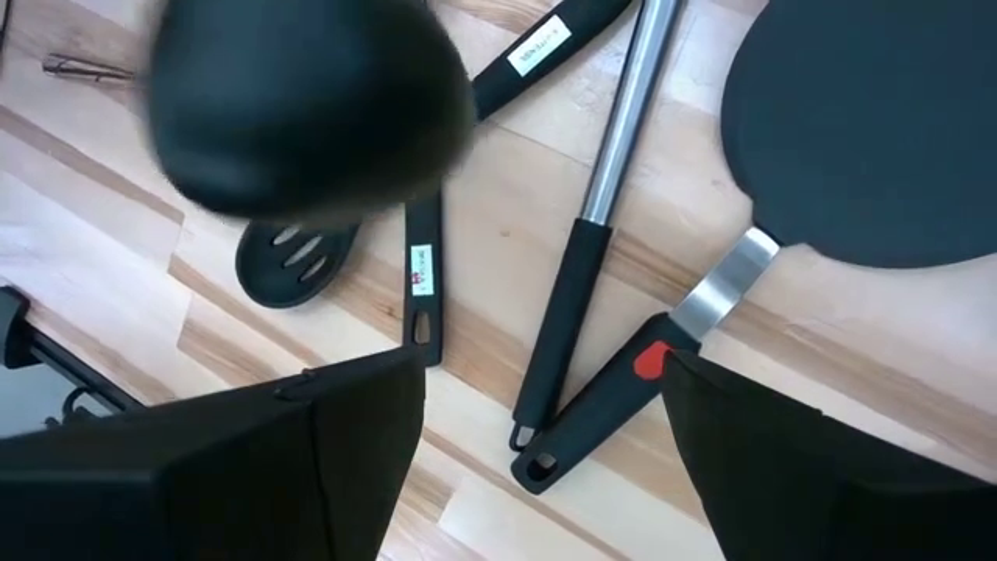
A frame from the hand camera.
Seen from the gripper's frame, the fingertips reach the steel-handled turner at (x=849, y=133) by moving 13.4 centimeters to the right, 4.1 centimeters up and 12.2 centimeters forward.
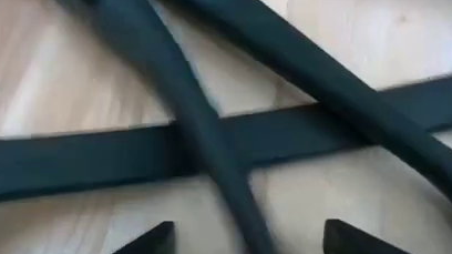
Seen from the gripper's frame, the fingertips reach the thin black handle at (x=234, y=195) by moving 0.6 centimeters to the left, 1.5 centimeters up and 0.1 centimeters back.
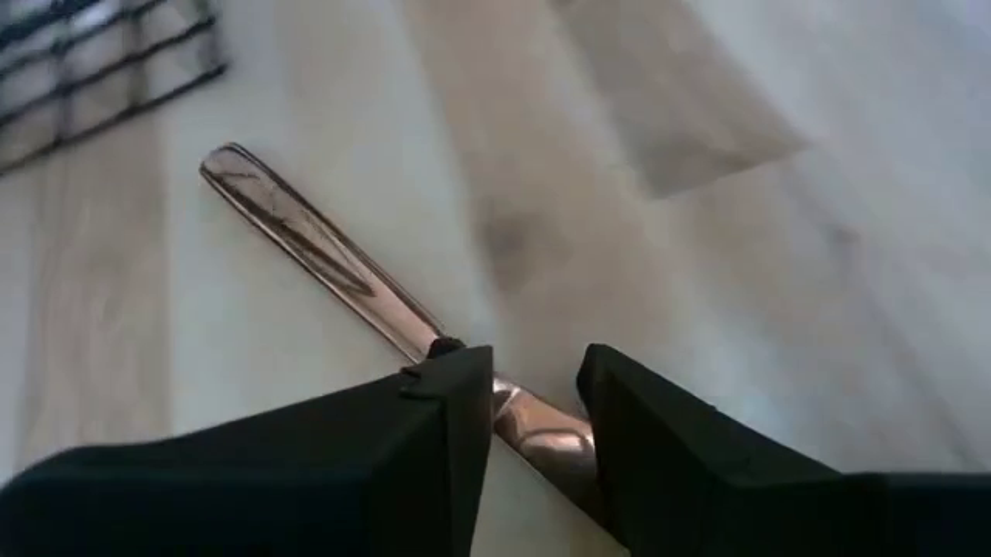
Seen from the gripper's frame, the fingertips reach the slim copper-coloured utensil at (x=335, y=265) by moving 5.1 centimeters to the left, 1.6 centimeters up and 2.1 centimeters forward.
